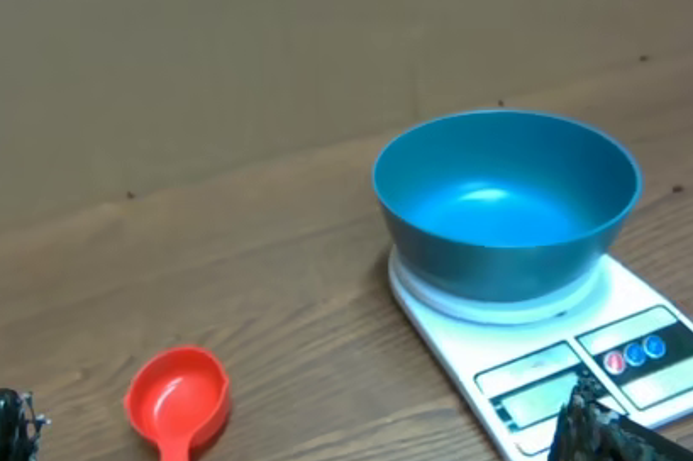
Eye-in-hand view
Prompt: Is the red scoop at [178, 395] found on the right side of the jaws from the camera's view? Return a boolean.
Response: False

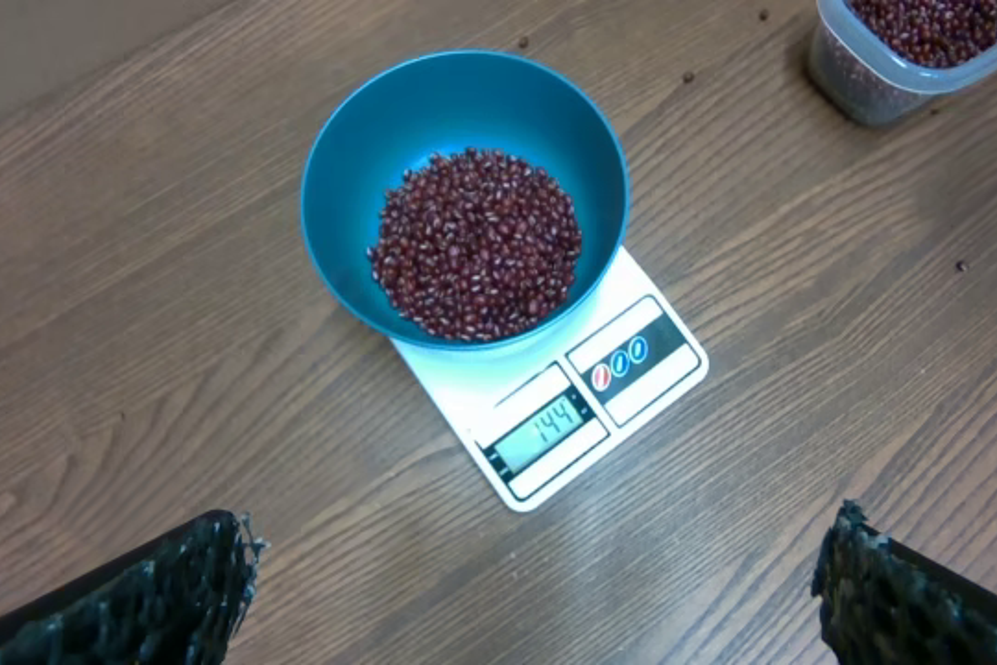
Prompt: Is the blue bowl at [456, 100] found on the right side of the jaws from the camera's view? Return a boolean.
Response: False

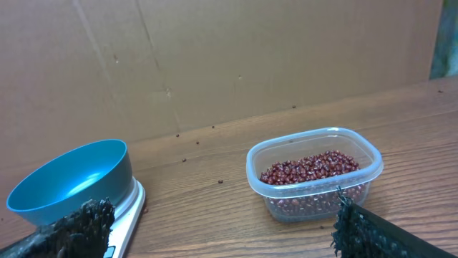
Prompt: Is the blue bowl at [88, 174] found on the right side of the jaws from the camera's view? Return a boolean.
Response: False

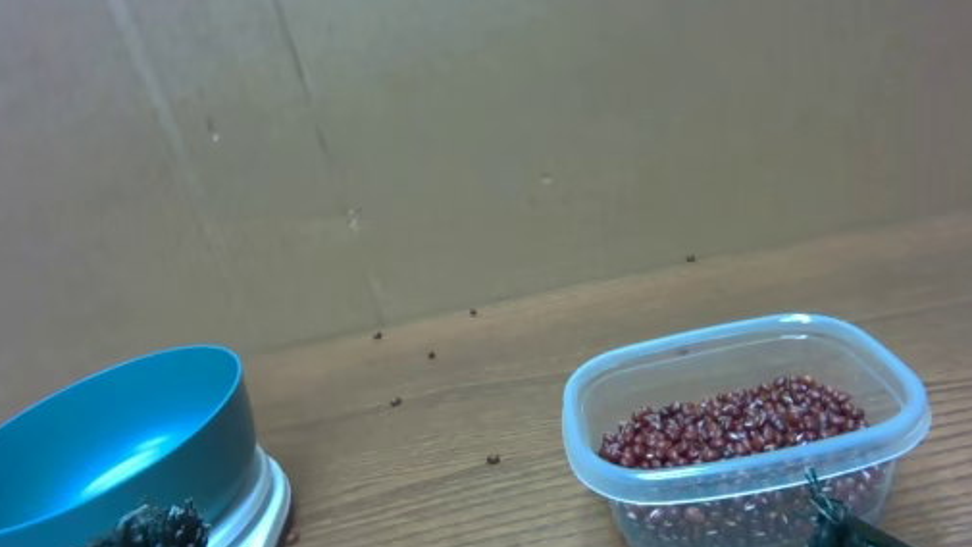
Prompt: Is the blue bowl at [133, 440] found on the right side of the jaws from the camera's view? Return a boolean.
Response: False

